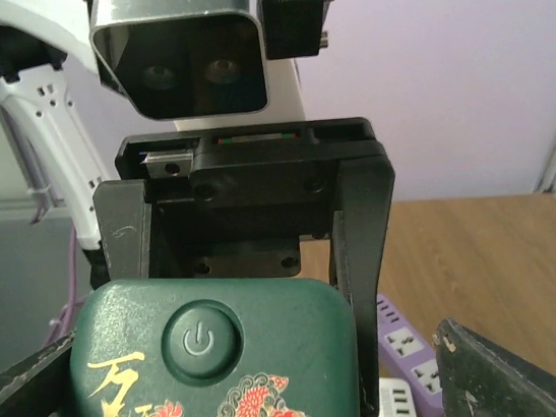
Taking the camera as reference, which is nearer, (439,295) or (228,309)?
(228,309)

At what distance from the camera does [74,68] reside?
0.652 m

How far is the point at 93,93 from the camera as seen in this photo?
67.6 cm

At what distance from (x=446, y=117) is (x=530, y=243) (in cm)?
25.9

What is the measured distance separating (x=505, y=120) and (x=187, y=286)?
819 millimetres

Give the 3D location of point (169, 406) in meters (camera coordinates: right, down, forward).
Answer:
(-0.019, 0.035, 0.068)

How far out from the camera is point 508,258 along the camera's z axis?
62.9cm

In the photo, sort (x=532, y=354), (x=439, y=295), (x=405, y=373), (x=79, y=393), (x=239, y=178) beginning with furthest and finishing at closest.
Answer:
(x=439, y=295)
(x=532, y=354)
(x=405, y=373)
(x=239, y=178)
(x=79, y=393)

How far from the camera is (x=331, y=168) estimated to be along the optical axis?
142 millimetres

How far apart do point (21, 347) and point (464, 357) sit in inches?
22.98

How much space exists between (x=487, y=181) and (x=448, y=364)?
2.732 feet

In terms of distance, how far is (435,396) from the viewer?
1.353ft

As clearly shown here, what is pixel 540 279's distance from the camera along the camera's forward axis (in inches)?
23.31

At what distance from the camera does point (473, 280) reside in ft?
1.944

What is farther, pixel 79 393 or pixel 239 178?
pixel 239 178

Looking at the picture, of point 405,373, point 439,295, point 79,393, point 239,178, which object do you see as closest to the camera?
point 79,393

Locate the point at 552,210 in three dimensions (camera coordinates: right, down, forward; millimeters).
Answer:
(504, 3, 738)

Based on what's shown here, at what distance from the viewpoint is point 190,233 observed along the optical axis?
0.169 metres

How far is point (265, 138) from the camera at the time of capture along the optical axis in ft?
0.489

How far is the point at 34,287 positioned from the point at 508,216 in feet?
2.659

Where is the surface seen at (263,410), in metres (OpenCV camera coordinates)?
(-0.002, 0.035, 0.068)

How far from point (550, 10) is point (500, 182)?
316 mm

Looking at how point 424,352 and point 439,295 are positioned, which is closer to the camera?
point 424,352
